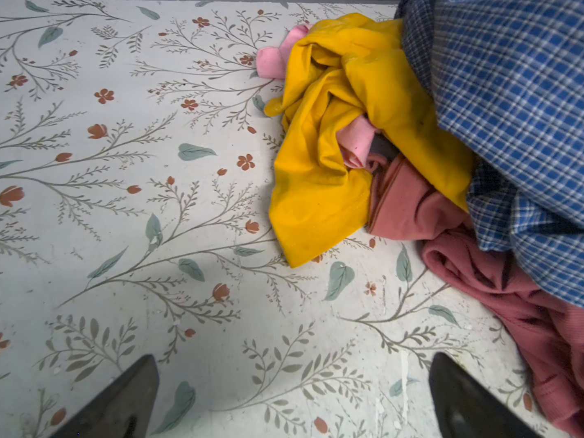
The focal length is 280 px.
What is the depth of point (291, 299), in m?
0.204
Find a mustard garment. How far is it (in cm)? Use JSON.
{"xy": [351, 76], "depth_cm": 20.1}
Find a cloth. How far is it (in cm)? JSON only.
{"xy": [551, 66], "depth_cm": 12.4}
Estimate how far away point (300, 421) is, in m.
0.172
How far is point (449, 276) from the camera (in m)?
0.227
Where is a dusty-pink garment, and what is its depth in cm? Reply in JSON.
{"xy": [411, 213], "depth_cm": 22.0}
